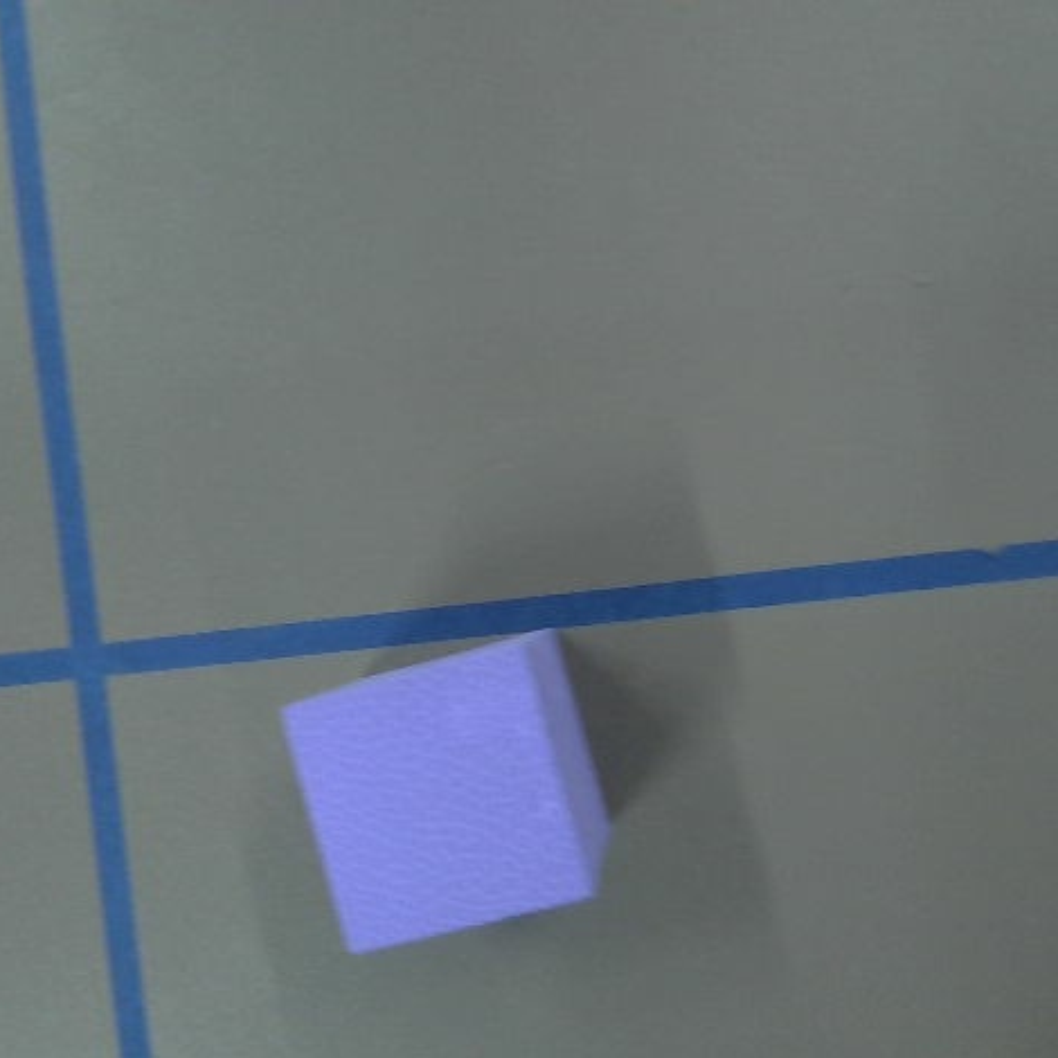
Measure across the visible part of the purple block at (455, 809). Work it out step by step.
Actual size ≈ 6.2 cm
Edge pixels: (416, 667), (486, 921)
Size in the image = sqrt((486 - 416)^2 + (921 - 667)^2) = 263 px
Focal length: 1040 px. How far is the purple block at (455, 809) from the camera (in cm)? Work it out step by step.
Depth = focal length * actual size / size in the image = 1040 * 6.2 / 263 = 24.5 cm
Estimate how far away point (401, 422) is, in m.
0.31
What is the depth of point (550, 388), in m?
0.30
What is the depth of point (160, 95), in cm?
31.4
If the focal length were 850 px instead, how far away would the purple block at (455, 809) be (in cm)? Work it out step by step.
Depth = focal length * actual size / size in the image = 850 * 6.2 / 263 = 20.0 cm
